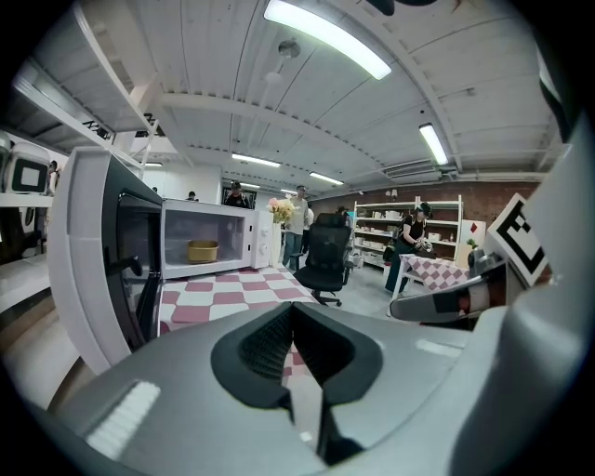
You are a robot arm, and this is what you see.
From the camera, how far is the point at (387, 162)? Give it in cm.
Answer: 298.2 centimetres
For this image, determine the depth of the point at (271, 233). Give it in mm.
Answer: 591 millimetres
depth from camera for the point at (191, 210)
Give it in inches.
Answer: 14.6 inches
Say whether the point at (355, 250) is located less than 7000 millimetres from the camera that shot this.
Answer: Yes
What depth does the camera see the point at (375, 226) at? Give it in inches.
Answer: 155.9 inches
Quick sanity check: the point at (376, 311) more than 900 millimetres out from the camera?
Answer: Yes
